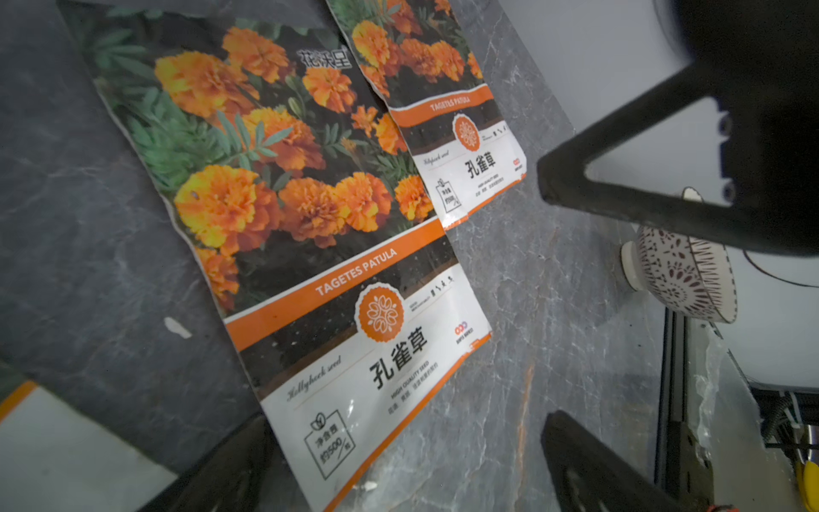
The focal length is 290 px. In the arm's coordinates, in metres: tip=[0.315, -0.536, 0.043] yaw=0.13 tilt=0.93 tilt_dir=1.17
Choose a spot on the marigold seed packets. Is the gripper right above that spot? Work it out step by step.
Marigold seed packets: at (284, 177)
Where the gripper would land: (369, 408)
Gap right in the image: about -0.042 m
Gap up in the image: about 0.085 m
Image right, in the arm's axes = (cos(yaw), sin(yaw)) = (cos(0.13), sin(0.13)) = (0.992, 0.130)
Image up, in the arm's axes = (-sin(yaw), cos(yaw)) = (-0.130, 0.992)
Move = gap right * image right + gap up * image up = -0.042 * (0.992, 0.130) + 0.085 * (-0.130, 0.992) = (-0.053, 0.079) m
Target = tip + move = (0.315, -0.536) + (-0.053, 0.079) = (0.262, -0.457) m
Distance to move = sqrt((-0.053)^2 + 0.079^2) = 0.095 m
Lined up (within 0.02 m)? 0.095 >= 0.02, so no
